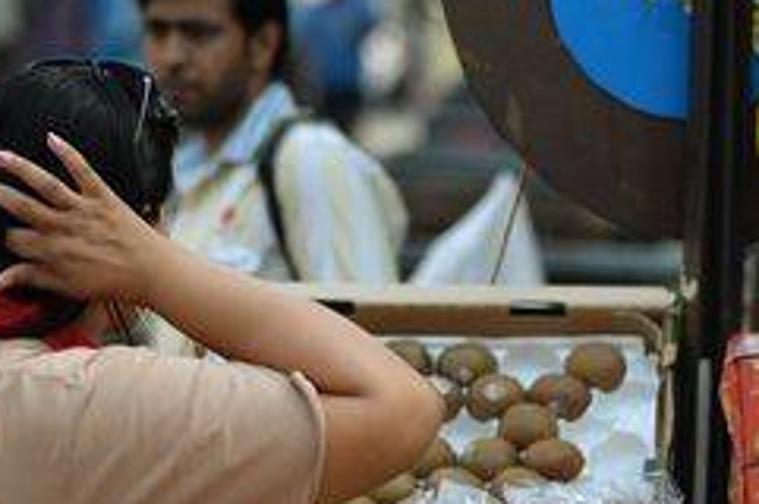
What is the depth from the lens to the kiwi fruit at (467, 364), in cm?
1171.9
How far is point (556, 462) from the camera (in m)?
11.406
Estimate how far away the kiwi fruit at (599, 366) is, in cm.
1175.8
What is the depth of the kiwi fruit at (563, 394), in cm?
1164.8
